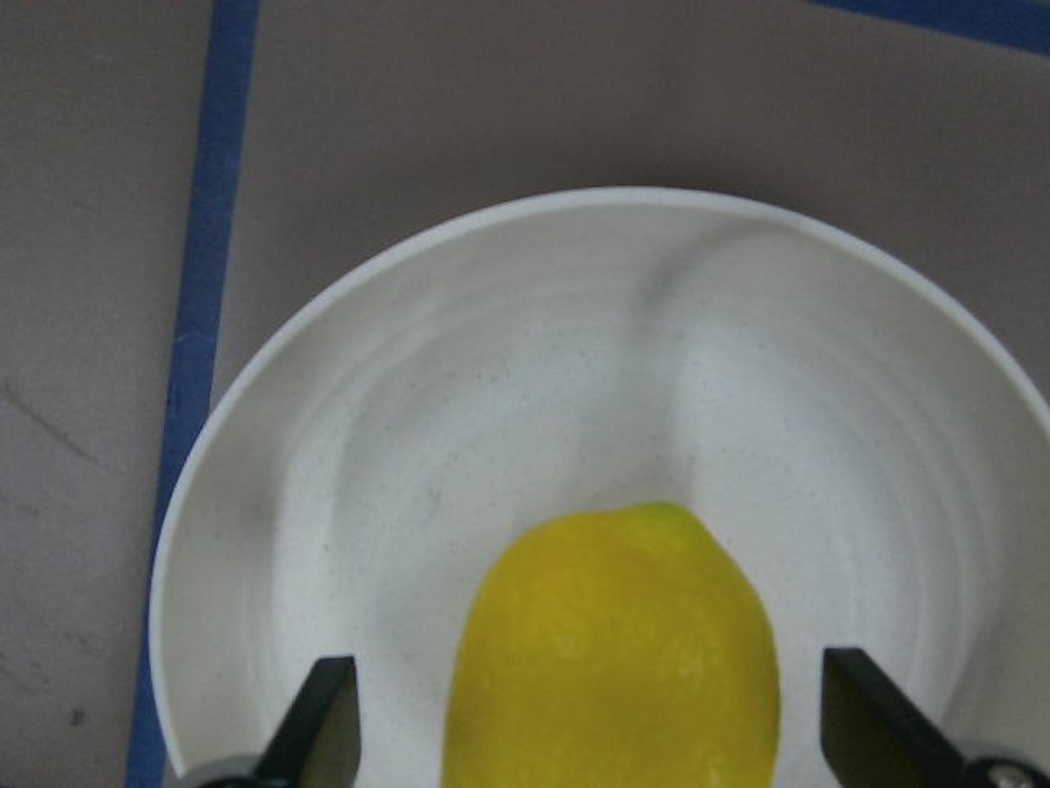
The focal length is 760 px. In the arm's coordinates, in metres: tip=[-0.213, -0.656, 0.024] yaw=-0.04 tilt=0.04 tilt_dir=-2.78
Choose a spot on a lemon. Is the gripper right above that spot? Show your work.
Lemon: pixel (617, 657)
Where the gripper would land: (584, 668)
Offset right in the image ≈ 0.004 m
Offset up in the image ≈ 0.017 m
Image right, in the arm's axes = (cos(yaw), sin(yaw)) = (cos(-0.04), sin(-0.04)) = (0.999, -0.040)
Image up, in the arm's axes = (-sin(yaw), cos(yaw)) = (0.040, 0.999)
Move = offset right × image right + offset up × image up = 0.004 × (0.999, -0.040) + 0.017 × (0.040, 0.999) = (0.005, 0.017) m
Goal = tip + move = (-0.213, -0.656) + (0.005, 0.017) = (-0.208, -0.639) m
Distance to move = √(0.005² + 0.017²) = 0.018 m
Lined up (within 0.02 m)? 0.018 < 0.02, so yes
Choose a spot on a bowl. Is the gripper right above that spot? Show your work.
Bowl: pixel (593, 348)
Where the gripper would land: (584, 668)
Offset right in the image ≈ 0.002 m
Offset up in the image ≈ 0.066 m
Image right, in the arm's axes = (cos(yaw), sin(yaw)) = (cos(-0.04), sin(-0.04)) = (0.999, -0.040)
Image up, in the arm's axes = (-sin(yaw), cos(yaw)) = (0.040, 0.999)
Move = offset right × image right + offset up × image up = 0.002 × (0.999, -0.040) + 0.066 × (0.040, 0.999) = (0.005, 0.066) m
Goal = tip + move = (-0.213, -0.656) + (0.005, 0.066) = (-0.208, -0.590) m
Distance to move = √(0.005² + 0.066²) = 0.066 m
Lined up (within 0.02 m)? 0.066 ≥ 0.02, so no
